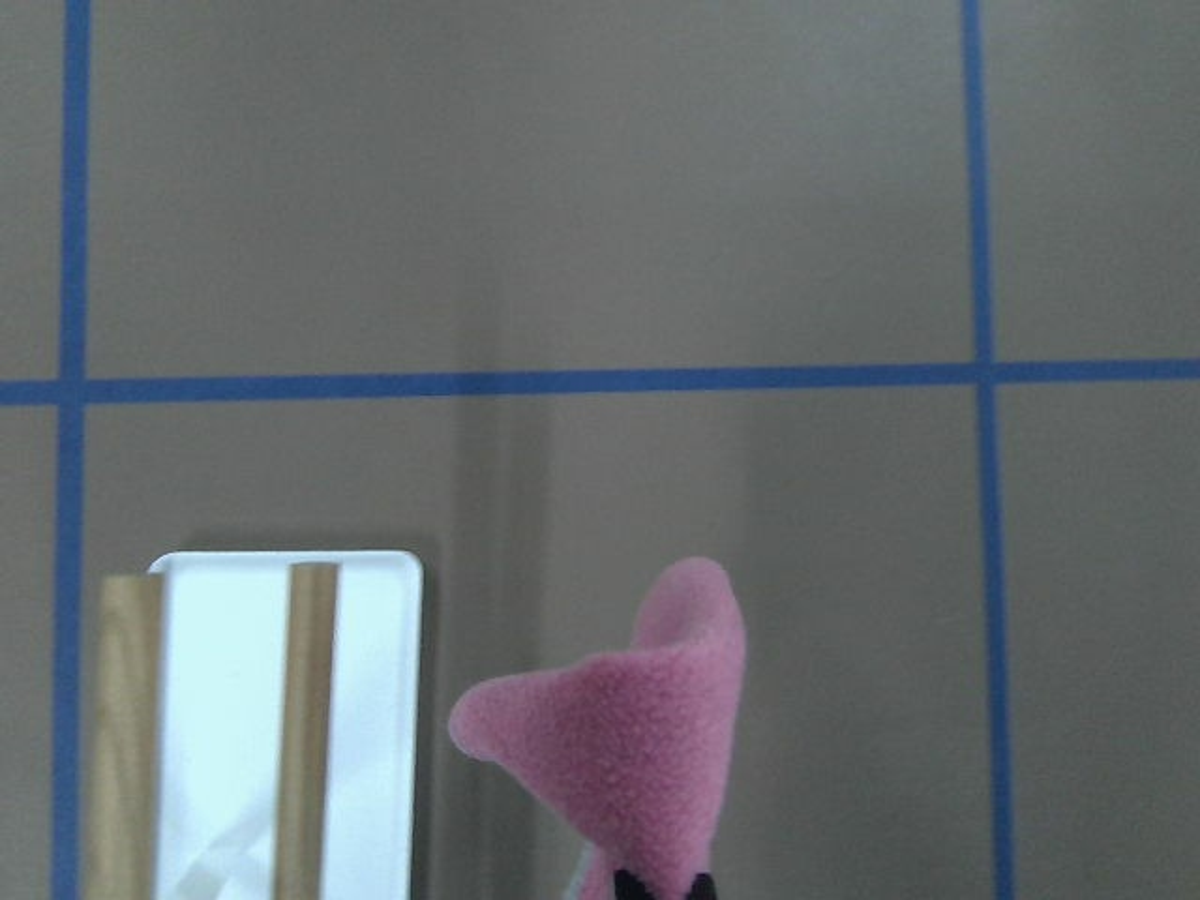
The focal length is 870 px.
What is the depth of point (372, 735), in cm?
36.1
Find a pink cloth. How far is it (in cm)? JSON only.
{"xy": [619, 739], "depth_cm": 15.0}
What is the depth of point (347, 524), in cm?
36.7
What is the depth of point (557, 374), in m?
0.39
